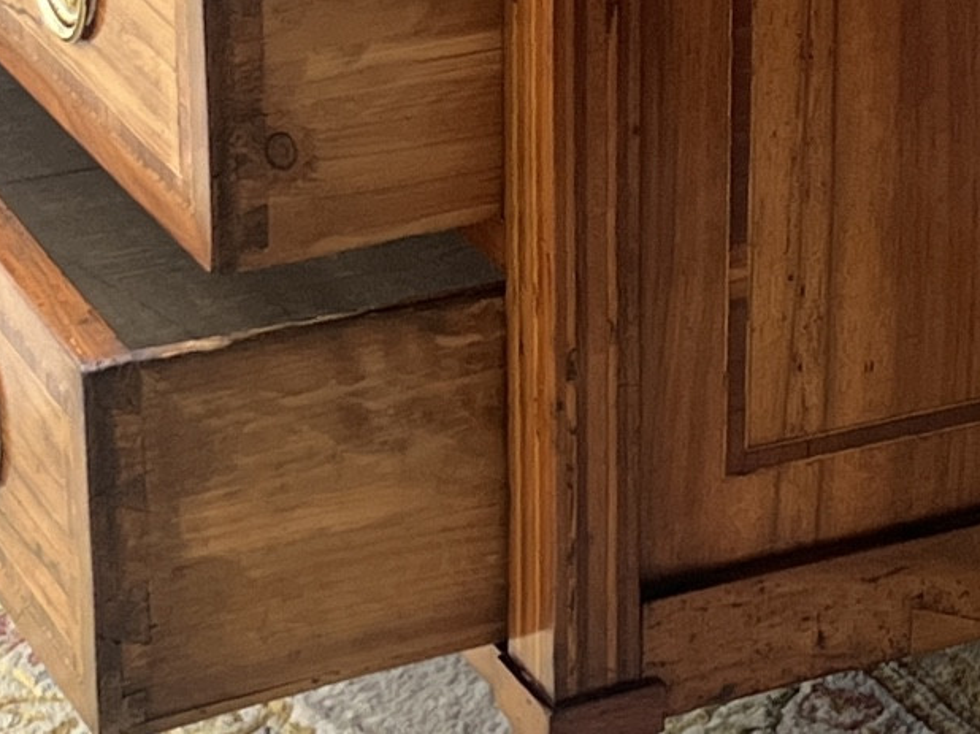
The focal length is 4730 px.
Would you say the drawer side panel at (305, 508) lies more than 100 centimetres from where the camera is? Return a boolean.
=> true
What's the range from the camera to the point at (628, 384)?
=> Maybe 244.4 centimetres.
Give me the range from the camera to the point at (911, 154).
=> That's 248.9 centimetres.
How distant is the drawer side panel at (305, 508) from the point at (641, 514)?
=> Looks like 17.6 centimetres.
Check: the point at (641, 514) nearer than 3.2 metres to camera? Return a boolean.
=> true
